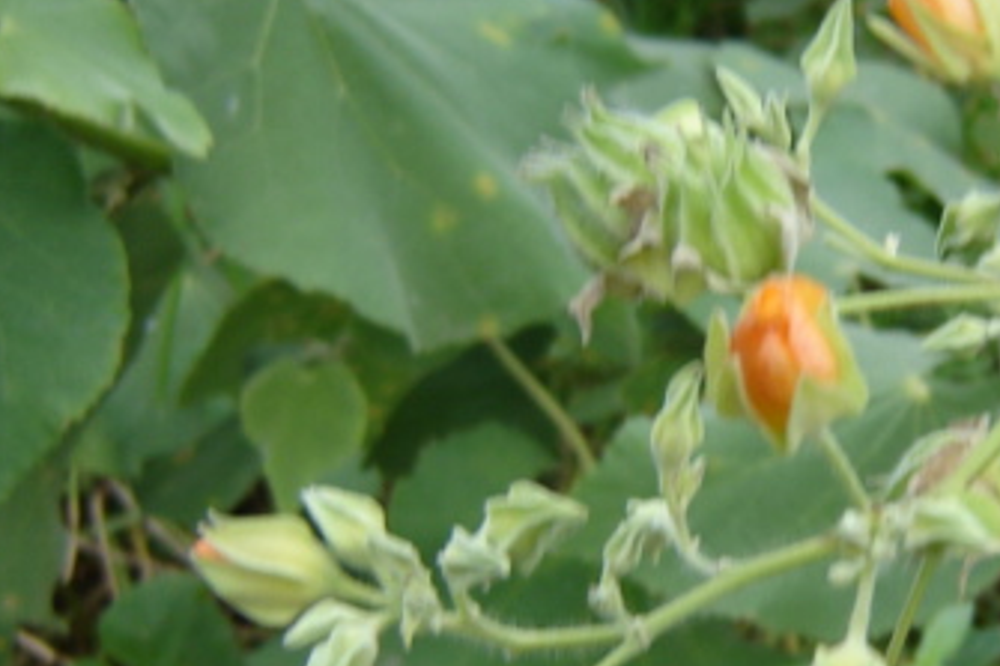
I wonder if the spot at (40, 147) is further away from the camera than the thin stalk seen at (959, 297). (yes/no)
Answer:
yes
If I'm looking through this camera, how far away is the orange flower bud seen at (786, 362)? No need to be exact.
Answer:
approx. 22 cm
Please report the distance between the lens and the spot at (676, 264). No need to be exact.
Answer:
approx. 22 cm
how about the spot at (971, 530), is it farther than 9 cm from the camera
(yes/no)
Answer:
yes
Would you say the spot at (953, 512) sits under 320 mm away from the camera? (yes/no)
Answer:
yes
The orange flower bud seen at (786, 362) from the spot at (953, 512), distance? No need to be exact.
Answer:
approx. 2 cm
